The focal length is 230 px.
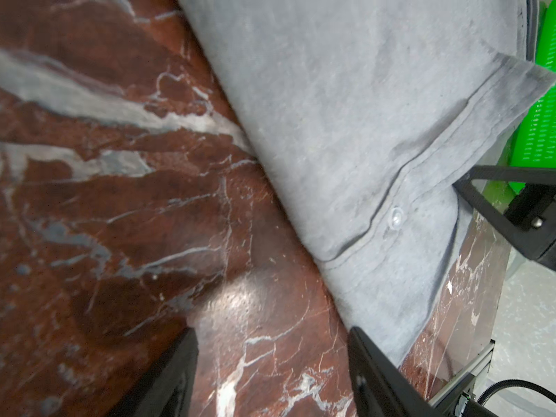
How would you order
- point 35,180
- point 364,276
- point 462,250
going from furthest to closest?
point 462,250 > point 364,276 > point 35,180

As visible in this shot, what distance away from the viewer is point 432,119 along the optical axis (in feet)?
0.510

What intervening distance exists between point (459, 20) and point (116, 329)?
0.815 ft

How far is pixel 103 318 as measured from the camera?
0.076 meters

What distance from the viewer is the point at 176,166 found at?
0.275 ft

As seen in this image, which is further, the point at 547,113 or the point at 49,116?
the point at 547,113

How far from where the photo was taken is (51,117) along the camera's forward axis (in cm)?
6.2

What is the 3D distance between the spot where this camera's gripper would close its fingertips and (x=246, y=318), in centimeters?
2.2

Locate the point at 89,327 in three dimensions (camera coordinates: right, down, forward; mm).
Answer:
(-61, 36, 74)

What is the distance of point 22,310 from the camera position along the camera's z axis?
2.52 inches

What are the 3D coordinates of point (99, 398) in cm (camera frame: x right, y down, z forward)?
(-6.1, 6.1, 7.9)

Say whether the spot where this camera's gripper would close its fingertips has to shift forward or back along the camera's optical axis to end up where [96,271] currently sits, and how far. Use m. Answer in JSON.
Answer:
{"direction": "back", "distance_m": 0.021}

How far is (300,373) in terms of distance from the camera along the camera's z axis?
5.65 inches

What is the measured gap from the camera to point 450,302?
1.041 ft

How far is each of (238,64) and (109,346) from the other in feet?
0.335

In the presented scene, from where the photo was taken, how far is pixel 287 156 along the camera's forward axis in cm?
10.2

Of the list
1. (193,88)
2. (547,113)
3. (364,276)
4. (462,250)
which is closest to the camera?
(193,88)

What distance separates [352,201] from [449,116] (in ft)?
0.344

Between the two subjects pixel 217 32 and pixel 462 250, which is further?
pixel 462 250

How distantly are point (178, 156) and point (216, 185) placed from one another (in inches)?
0.69

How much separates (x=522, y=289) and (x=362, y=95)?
751 millimetres

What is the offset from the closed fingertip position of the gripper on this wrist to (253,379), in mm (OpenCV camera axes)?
(-10, 32, 27)

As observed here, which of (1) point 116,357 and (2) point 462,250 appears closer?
(1) point 116,357

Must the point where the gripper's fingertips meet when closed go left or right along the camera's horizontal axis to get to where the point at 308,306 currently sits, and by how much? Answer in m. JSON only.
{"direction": "right", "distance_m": 0.021}

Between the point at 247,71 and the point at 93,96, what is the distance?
0.050 meters

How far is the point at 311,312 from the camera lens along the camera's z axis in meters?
0.142

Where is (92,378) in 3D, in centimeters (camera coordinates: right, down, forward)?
(-6.2, 5.3, 7.7)
